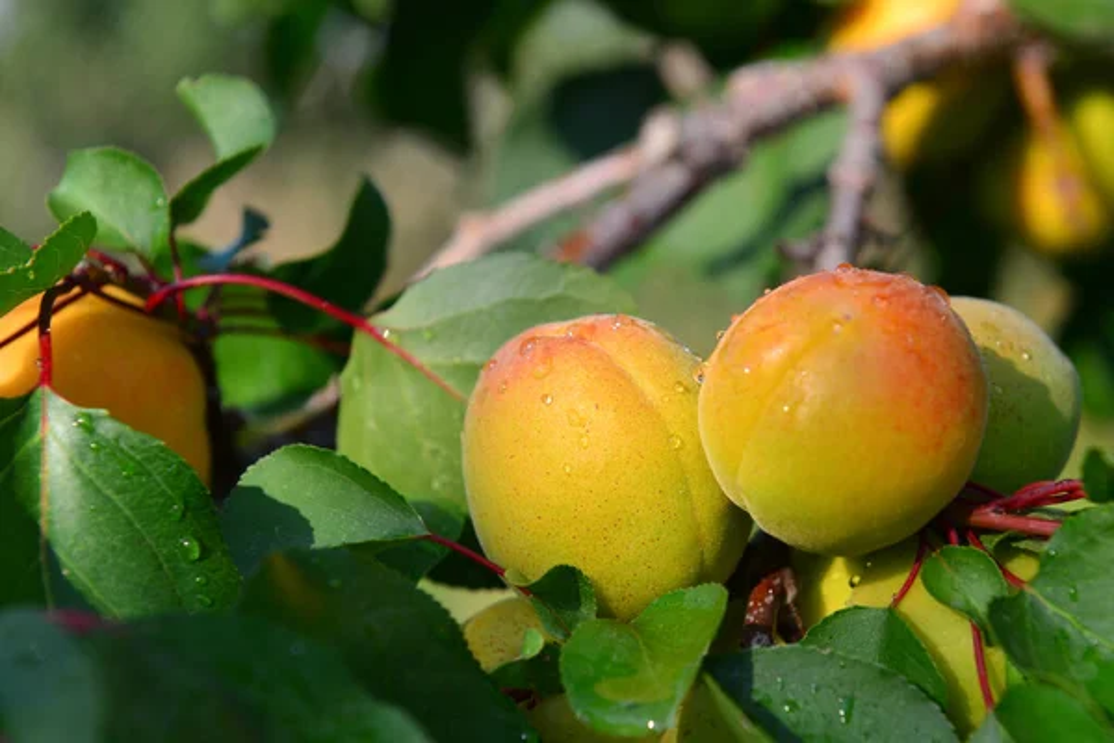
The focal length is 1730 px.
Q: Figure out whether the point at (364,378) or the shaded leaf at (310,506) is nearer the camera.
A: The shaded leaf at (310,506)
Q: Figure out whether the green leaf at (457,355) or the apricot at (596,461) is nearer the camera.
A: The apricot
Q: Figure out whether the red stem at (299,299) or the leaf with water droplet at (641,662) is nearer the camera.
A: The leaf with water droplet
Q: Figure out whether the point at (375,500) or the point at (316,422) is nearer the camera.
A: The point at (375,500)
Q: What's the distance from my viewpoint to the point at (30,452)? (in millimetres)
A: 259mm
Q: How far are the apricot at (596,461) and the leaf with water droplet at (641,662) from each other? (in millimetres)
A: 36mm
